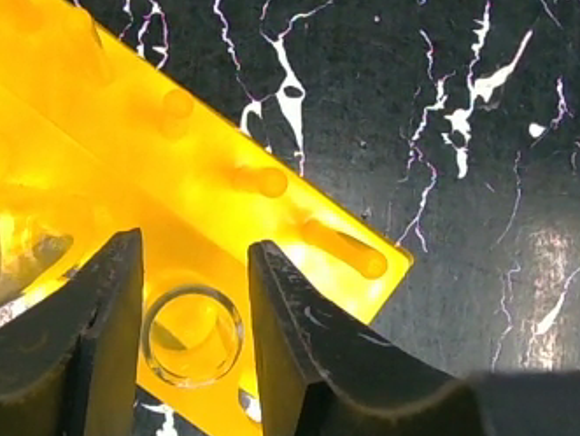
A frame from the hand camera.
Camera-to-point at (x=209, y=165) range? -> About 24.1 cm
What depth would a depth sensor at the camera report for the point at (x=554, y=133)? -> About 27.9 cm
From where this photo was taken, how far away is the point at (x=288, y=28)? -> About 25.8 cm
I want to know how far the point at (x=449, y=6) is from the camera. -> About 26.9 cm
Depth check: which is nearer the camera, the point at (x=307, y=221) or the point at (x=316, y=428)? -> The point at (x=316, y=428)
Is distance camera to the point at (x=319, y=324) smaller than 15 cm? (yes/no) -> Yes
